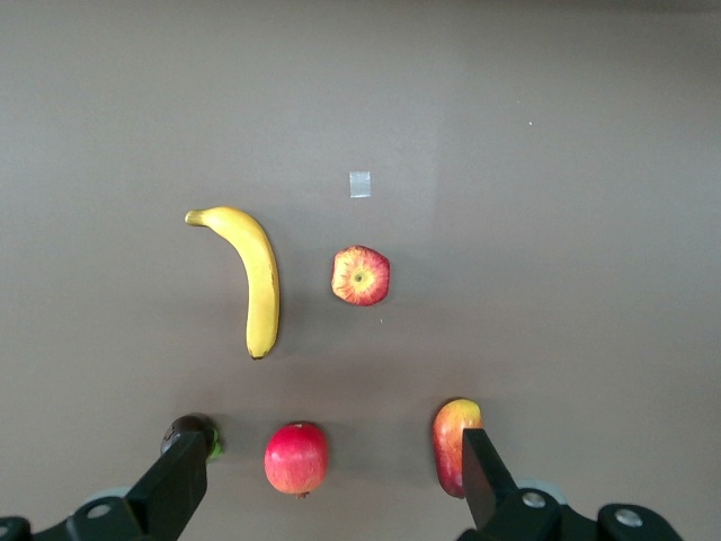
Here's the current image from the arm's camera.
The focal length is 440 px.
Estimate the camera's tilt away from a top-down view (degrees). about 6°
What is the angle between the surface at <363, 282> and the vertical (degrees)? about 84°
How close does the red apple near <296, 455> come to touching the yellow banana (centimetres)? about 8.7 centimetres
